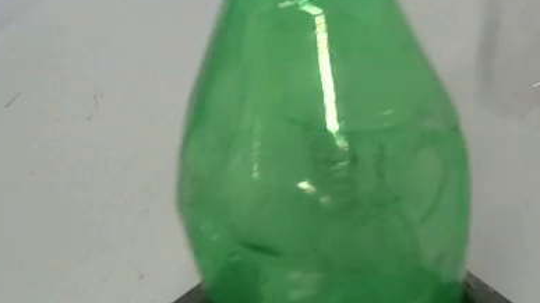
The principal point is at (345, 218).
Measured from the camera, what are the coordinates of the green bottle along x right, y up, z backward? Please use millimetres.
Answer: (-3, 6, -95)
